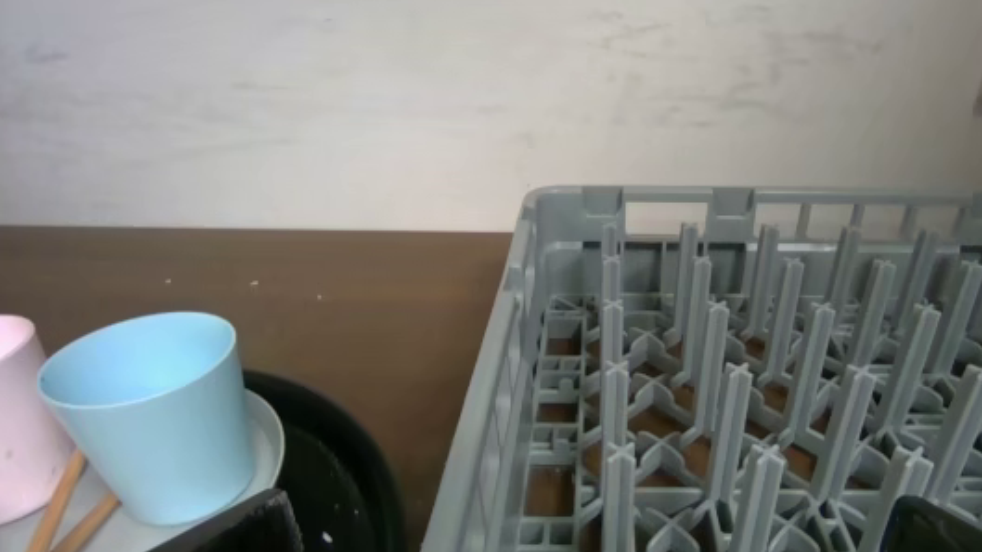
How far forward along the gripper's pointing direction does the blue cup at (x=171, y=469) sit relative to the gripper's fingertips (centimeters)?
Approximately 14 cm.
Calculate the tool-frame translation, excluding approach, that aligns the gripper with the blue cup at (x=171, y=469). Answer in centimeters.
19 cm to the left, 11 cm down.
